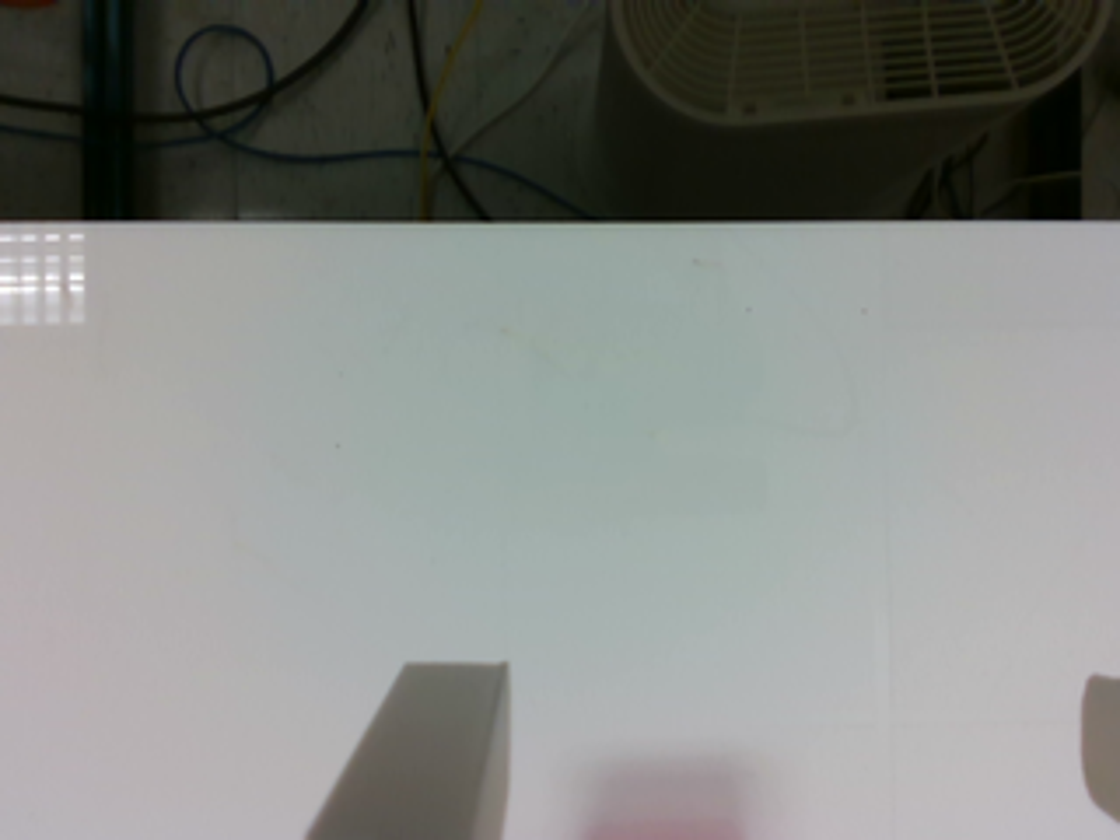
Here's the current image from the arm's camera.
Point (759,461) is 0.0 cm above the tabletop.
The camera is 35.4 cm above the tabletop.
